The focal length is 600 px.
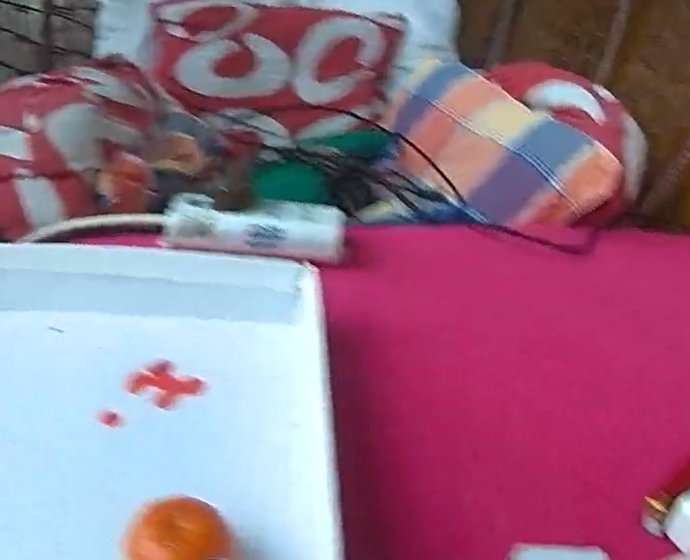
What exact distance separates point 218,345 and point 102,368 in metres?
0.07

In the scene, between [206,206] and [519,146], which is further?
[519,146]

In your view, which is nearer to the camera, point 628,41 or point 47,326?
point 47,326

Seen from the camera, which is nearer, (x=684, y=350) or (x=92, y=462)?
(x=92, y=462)

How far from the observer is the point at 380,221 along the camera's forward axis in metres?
0.60

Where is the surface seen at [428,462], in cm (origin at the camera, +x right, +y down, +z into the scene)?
(3.8, 8.5, 26.8)

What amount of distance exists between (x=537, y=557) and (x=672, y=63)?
0.72 metres

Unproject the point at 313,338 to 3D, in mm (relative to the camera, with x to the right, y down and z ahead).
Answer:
(-15, 28, 287)

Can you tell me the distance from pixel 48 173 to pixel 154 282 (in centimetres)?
17.8

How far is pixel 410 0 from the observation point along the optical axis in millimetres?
911

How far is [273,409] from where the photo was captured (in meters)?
0.29

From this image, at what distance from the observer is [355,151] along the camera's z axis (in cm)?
73.6

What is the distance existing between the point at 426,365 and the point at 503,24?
761 millimetres

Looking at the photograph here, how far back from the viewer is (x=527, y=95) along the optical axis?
634 mm

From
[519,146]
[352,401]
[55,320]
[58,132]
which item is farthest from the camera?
[519,146]

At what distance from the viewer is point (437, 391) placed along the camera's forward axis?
12.50 inches

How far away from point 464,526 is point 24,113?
0.46 meters

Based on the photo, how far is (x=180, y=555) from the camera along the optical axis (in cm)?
17.8

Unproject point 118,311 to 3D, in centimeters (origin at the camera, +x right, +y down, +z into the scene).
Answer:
(-13.7, 1.3, 34.1)

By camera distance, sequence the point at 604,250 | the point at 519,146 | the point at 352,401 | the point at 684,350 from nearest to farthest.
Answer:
the point at 352,401, the point at 684,350, the point at 604,250, the point at 519,146

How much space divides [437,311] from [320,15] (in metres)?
0.64

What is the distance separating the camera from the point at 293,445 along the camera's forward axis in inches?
10.58

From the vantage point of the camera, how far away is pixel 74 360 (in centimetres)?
30.2
